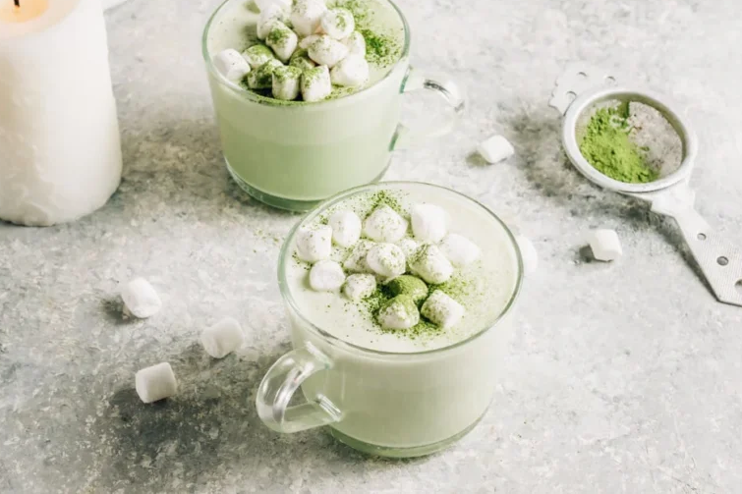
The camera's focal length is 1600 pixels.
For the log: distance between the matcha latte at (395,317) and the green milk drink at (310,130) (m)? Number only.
0.117
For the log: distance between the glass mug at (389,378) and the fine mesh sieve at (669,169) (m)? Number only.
0.208
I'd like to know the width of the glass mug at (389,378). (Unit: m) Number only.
0.102
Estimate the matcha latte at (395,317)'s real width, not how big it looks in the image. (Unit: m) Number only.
0.086
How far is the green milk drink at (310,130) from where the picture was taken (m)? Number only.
0.654
